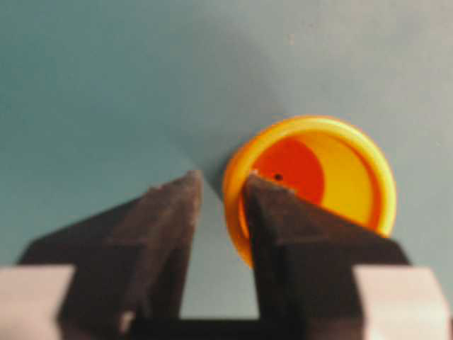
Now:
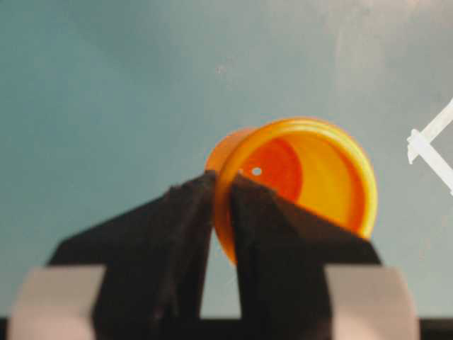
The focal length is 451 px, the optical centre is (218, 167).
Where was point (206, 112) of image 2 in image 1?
[269, 100]
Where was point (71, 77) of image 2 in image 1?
[58, 32]
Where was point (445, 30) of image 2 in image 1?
out of view
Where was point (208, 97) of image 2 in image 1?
[273, 75]
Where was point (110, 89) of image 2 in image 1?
[119, 55]
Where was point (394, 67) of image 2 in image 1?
out of view
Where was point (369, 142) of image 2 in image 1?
out of view
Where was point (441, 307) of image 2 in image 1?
out of view
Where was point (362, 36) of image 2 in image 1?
out of view
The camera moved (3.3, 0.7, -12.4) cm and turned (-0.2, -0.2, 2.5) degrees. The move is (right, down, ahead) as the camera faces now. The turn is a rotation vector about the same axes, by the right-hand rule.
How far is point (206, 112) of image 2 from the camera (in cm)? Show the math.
Same point in image 1: (269, 100)
Lens distortion: small
With the camera's turn undone = (269, 100) rotated by (0.2, 0.2, -2.5) degrees = (268, 96)
Parallax in x = 268 - 206 = 62 px
Pixels from centre = 268 - 218 = 50 px
Depth = (focal length * move right - pixels from centre * move ahead) / parallax = (451 * 3.3 - 50 * (-12.4)) / 62 = (1488.3 - (-620)) / 62 = 2108.3 / 62 = 34.0 cm
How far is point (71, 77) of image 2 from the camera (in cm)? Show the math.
Same point in image 1: (58, 32)
Lens distortion: small
With the camera's turn undone = (58, 32) rotated by (0.2, 0.2, -2.5) degrees = (54, 38)
Parallax in y = 38 - 77 = -39 px
Pixels from centre = 38 - 167 = -129 px
Depth = (focal length * move down - pixels from centre * move ahead) / parallax = (451 * 0.7 - (-129) * (-12.4)) / (-39) = (315.7 - 1599.6) / (-39) = -1283.9 / (-39) = 32.9 cm
